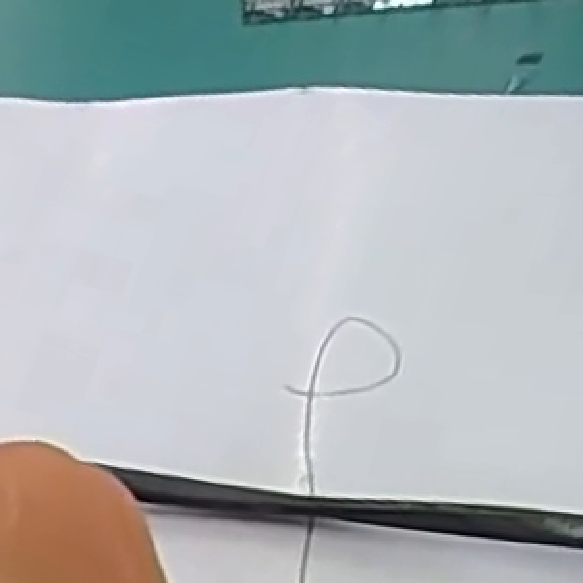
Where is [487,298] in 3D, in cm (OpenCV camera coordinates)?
(4.5, 0.2, 30.5)

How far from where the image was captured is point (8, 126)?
0.936ft

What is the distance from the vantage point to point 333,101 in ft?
0.881

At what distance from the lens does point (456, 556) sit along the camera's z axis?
0.632ft

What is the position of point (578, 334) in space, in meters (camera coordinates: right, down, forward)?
(0.065, 0.010, 0.305)

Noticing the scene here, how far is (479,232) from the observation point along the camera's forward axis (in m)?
0.292

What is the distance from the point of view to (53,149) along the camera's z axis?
0.288 meters

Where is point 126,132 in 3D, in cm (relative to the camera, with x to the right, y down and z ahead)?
(-3.6, -3.5, 28.1)

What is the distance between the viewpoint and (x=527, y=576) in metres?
0.190

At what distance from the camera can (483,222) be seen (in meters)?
0.290

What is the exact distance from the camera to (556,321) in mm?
305

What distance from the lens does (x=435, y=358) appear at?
316 mm
